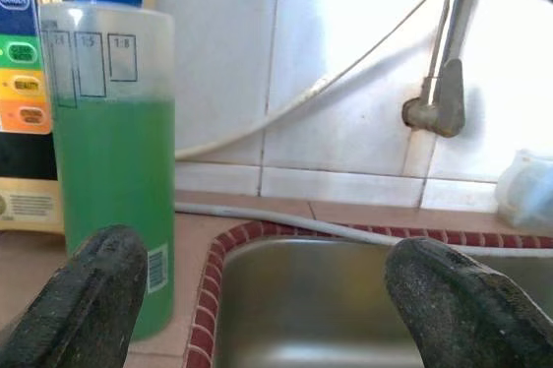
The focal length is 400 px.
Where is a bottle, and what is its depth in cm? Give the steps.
Location: (115, 202)
Endpoints: (57, 163), (175, 160)
Span in pixels = √((175 - 57)² + (163 - 160)²) = 118 px
True span ≈ 5.8 cm
Distance from the camera = focal length · true span / span in pixels = 400 · 5.8 / 118 = 19.7 cm
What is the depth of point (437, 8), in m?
0.384
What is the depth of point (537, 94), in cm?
42.2
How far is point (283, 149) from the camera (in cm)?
44.7
